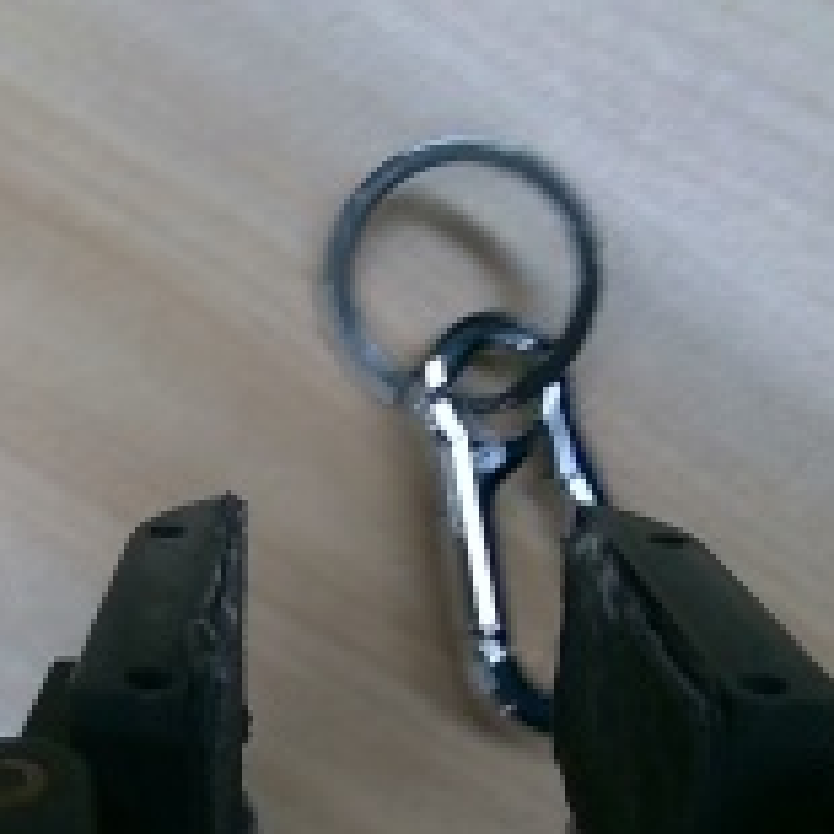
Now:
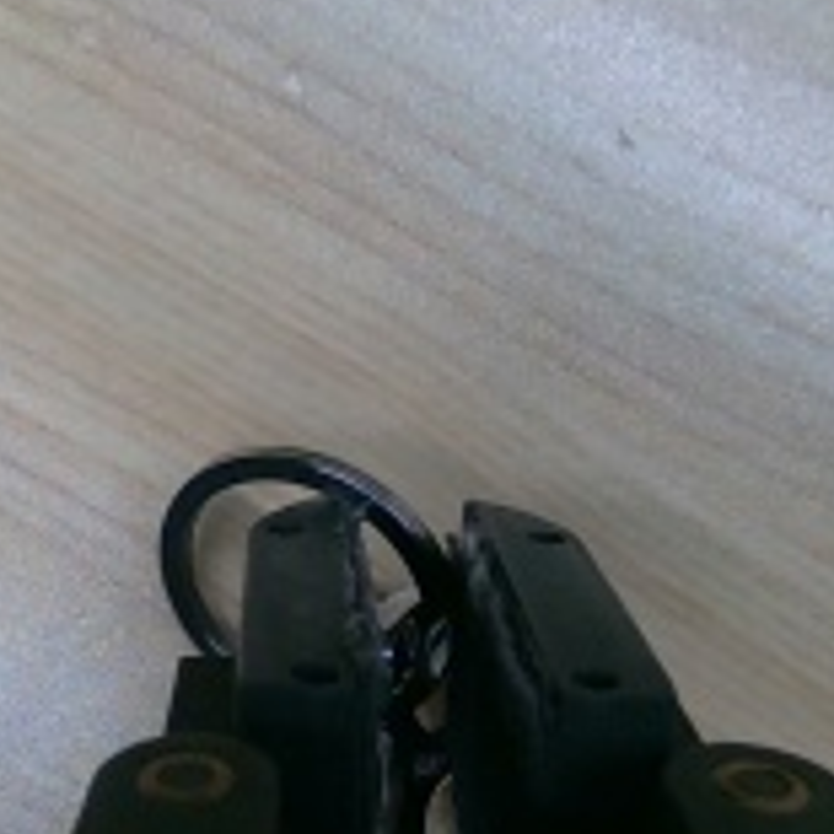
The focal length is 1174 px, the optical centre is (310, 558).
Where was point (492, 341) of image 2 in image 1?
[534, 101]
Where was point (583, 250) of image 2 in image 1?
[613, 23]
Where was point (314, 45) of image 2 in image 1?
out of view
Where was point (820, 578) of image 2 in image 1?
[821, 317]
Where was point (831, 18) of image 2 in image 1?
out of view
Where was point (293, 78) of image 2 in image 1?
out of view
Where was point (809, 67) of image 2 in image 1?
out of view
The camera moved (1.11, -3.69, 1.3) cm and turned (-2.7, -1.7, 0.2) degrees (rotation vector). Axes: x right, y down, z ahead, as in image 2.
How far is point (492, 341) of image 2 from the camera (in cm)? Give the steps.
In image 1: (534, 101)
Lens distortion: small
With the camera's turn undone = (534, 101) rotated by (2.7, 1.7, -0.2) degrees = (573, 32)
Shift in y = 32 - 341 = -309 px
Pixels from centre = 32 - 558 = -526 px
Depth = (focal length * move down - pixels from centre * move ahead) / shift = (1174 * (-3.69) - (-526) * 1.3) / (-309) = (-4332.06 - (-683.8)) / (-309) = -3648.26 / (-309) = 11.8 cm
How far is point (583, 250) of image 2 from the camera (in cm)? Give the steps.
In image 1: (613, 23)
Lens distortion: small
With the camera's turn undone = (613, 23) rotated by (2.7, 1.7, -0.2) degrees = (656, -51)
Shift in y = -51 - 250 = -301 px
Pixels from centre = -51 - 558 = -609 px
Depth = (focal length * move down - pixels from centre * move ahead) / shift = (1174 * (-3.69) - (-609) * 1.3) / (-301) = (-4332.06 - (-791.7)) / (-301) = -3540.36 / (-301) = 11.8 cm
